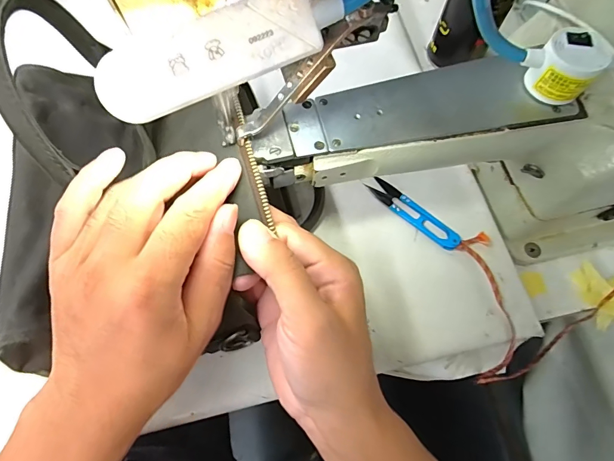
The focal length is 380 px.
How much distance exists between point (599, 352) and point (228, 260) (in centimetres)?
58.6

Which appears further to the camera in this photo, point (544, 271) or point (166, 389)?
point (544, 271)

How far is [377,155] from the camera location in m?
0.251

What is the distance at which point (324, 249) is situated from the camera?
0.227 metres

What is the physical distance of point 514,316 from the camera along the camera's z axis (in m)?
0.337

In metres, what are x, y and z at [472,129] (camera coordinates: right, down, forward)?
(0.107, -0.066, 0.252)

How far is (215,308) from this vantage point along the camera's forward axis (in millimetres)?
202

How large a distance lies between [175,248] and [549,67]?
24.3cm

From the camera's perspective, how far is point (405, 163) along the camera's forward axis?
261 mm

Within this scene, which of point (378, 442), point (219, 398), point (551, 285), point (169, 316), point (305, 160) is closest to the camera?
point (169, 316)

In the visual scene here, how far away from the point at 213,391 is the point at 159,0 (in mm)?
285

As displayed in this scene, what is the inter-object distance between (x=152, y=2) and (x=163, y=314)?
0.125 meters

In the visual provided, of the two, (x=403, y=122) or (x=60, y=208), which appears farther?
(x=403, y=122)

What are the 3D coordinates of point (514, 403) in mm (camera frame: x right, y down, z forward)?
(361, 301, 680)

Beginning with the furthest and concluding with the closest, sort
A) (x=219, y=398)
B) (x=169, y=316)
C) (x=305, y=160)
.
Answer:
(x=219, y=398) > (x=305, y=160) > (x=169, y=316)

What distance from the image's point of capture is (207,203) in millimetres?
195

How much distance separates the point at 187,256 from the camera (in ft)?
0.598

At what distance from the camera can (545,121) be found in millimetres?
254

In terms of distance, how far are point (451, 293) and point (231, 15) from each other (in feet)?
0.968

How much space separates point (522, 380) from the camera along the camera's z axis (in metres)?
0.666

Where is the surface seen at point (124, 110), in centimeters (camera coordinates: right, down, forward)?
(-6.2, -4.1, 12.8)

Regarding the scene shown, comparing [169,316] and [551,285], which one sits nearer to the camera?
[169,316]

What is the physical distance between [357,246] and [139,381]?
0.231 m
